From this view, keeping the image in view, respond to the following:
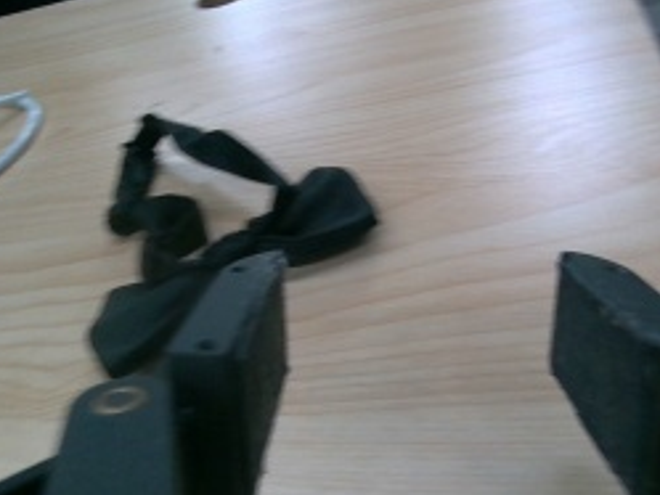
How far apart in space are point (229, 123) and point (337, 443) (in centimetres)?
18.4

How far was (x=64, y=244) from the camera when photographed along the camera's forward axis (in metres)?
0.25

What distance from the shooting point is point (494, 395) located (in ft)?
0.46

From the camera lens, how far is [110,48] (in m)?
0.41

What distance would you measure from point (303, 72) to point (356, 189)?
0.416 feet

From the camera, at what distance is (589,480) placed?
0.12 m

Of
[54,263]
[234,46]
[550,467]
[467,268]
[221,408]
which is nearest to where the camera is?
[221,408]

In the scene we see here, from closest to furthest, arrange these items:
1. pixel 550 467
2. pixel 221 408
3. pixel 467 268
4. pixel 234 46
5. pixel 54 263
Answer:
pixel 221 408
pixel 550 467
pixel 467 268
pixel 54 263
pixel 234 46

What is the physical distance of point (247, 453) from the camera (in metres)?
0.07

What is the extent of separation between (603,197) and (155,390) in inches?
6.05

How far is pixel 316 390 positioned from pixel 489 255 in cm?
6.6

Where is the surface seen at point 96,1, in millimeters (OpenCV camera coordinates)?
(-198, -211, 516)

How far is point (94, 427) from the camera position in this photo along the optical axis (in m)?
0.06

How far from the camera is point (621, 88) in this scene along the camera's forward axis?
212mm

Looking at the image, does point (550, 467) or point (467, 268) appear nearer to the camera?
point (550, 467)

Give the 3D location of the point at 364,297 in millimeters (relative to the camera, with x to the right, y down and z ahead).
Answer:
(11, 16, 177)

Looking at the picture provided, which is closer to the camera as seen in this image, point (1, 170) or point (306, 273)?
point (306, 273)

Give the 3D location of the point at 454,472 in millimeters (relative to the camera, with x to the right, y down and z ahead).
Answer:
(29, 52, 130)

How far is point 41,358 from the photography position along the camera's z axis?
203 mm

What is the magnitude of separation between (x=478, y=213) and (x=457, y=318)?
4.4 centimetres

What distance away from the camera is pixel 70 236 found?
252 millimetres

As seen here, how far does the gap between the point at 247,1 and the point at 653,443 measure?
40.0cm
